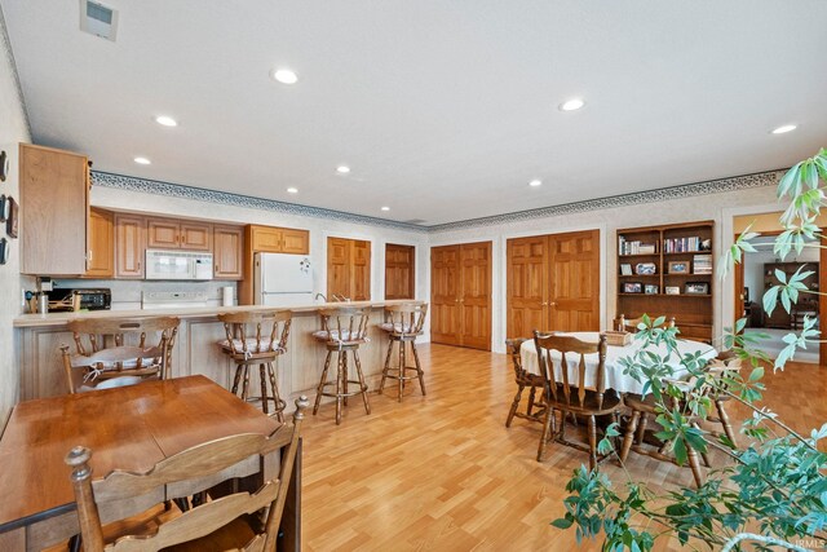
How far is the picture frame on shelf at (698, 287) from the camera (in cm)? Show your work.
Edge pixels: (684, 288), (709, 288)
True span ≈ 30.5 cm
Span in pixels = 709 - 684 = 25 px
Focal length ≈ 370 px
Distance = focal length * true span / span in pixels = 370 * 30.5 / 25 = 451.4 cm
